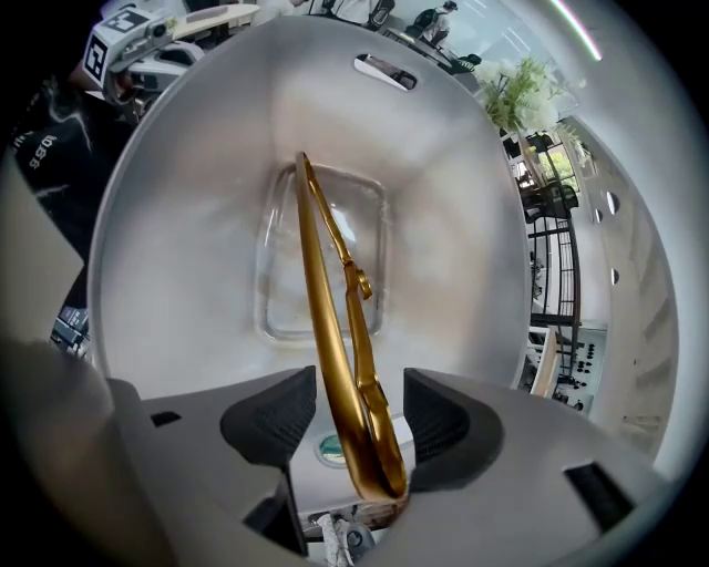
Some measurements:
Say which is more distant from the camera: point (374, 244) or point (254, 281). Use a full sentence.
Comparing point (374, 244) with point (254, 281), the object at greater depth is point (374, 244).
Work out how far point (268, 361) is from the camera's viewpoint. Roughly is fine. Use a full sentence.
The camera is separated from point (268, 361) by 23 cm.
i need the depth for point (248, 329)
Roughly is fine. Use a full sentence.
Point (248, 329) lies at roughly 22 cm from the camera.
